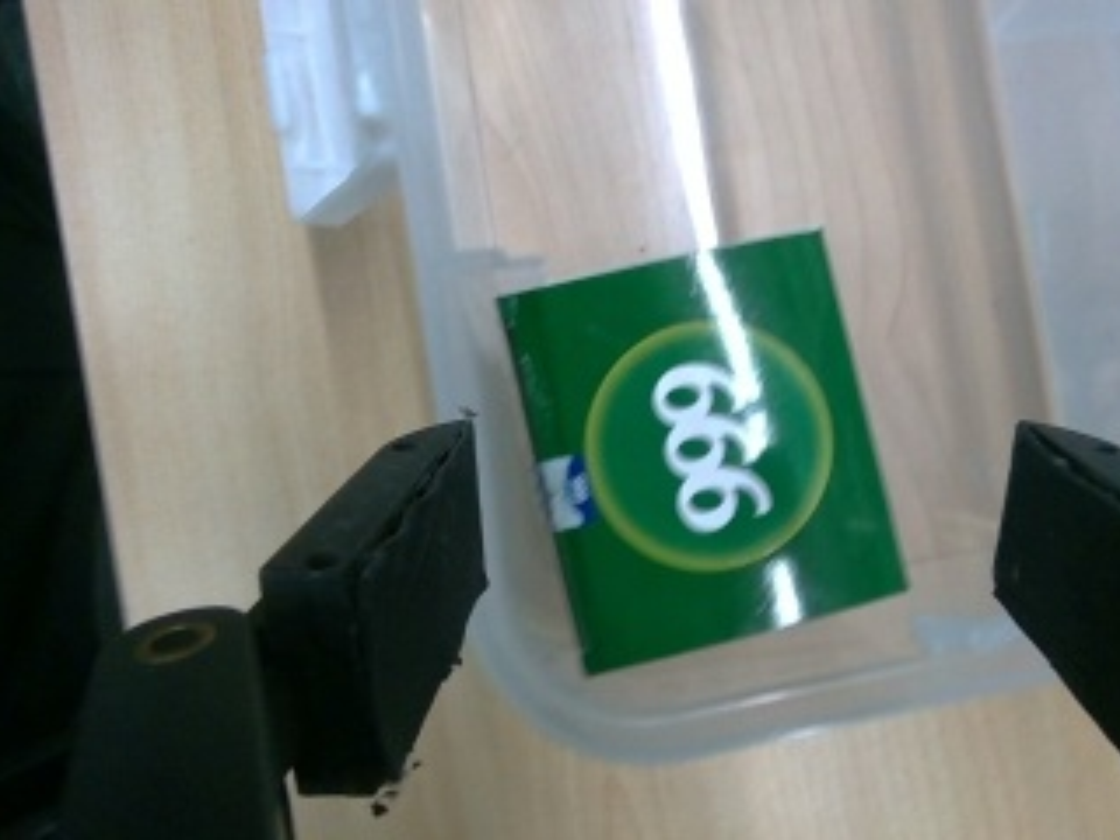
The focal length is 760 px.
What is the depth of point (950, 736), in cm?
25.0
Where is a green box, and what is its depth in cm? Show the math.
Pixel: (684, 355)
Edges: (658, 263), (748, 634)
Size in the image = √((748 - 658)² + (634 - 263)²) = 382 px
True size ≈ 8.4 cm
Depth = focal length × true size / size in the image = 760 × 8.4 / 382 = 16.7 cm
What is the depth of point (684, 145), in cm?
25.1
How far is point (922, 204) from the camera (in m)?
0.260
